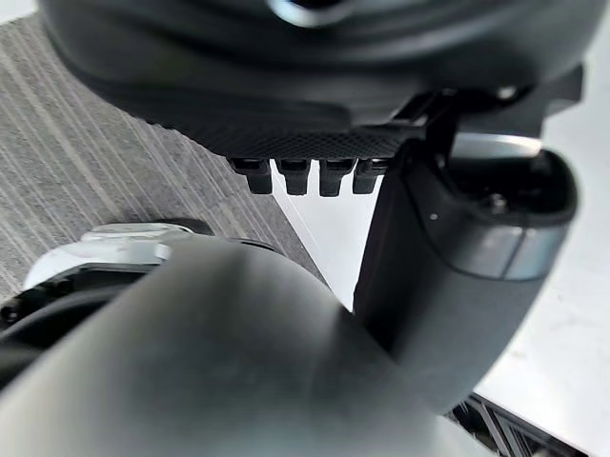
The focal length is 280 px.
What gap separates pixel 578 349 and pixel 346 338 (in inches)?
8.76

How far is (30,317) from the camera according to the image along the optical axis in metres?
0.097

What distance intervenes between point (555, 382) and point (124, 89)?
1.075 ft

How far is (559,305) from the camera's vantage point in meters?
0.187

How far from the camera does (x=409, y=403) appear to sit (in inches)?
2.22

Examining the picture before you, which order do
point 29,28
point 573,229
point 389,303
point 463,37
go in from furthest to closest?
point 29,28
point 573,229
point 389,303
point 463,37

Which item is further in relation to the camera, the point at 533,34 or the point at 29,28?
the point at 29,28

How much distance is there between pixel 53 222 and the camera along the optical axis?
491 millimetres

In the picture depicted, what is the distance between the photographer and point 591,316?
0.564ft

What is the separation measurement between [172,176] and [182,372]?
0.585 m

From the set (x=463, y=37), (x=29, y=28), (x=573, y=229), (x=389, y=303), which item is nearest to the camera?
(x=463, y=37)

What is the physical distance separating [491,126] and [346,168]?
69 millimetres

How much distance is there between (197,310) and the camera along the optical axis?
70 millimetres

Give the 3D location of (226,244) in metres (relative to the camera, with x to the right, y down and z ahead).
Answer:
(-0.036, 0.000, 0.109)

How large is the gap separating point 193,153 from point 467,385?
61.6cm

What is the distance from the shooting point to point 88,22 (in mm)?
39

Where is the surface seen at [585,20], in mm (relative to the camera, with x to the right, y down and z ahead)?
(41, -34, 41)

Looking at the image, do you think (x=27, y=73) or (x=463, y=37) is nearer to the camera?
(x=463, y=37)

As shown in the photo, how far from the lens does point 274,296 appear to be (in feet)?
0.254

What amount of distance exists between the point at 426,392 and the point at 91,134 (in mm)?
666

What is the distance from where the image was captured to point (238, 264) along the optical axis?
0.092 meters

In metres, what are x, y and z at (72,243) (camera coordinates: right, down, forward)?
(-0.440, -0.002, 0.501)

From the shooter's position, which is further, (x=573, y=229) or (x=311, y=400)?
(x=573, y=229)
